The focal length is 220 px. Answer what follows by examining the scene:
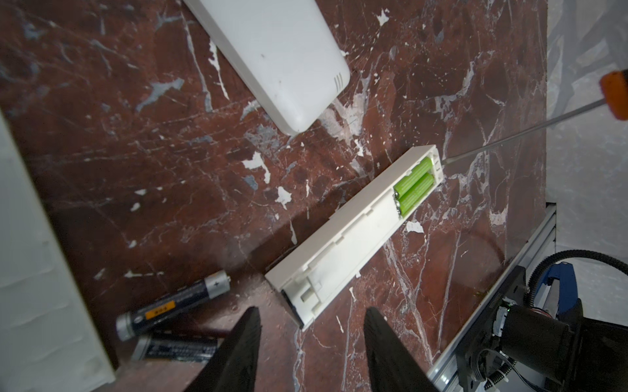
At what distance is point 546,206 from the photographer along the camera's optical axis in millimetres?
449

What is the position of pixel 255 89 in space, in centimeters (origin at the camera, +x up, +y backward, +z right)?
(4.9, -10.9, -2.8)

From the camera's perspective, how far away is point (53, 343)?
81mm

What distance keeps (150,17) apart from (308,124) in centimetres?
7.8

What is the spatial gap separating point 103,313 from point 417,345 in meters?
0.244

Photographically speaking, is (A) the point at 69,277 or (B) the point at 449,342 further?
(B) the point at 449,342

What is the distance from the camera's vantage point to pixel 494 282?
0.310 m

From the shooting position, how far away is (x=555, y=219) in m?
0.464

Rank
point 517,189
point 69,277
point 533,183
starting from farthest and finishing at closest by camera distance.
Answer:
point 533,183 → point 517,189 → point 69,277

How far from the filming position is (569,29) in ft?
1.226

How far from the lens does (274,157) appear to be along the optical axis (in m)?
0.124

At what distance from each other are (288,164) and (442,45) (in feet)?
0.622

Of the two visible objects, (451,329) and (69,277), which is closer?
(69,277)

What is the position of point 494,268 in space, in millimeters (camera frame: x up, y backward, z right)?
(-96, -307, 254)

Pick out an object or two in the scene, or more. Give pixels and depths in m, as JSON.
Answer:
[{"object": "table", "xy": [136, 153], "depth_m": 0.091}]

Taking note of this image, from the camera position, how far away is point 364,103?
15.6cm

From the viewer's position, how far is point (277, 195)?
0.126 metres

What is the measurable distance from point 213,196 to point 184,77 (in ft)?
0.169
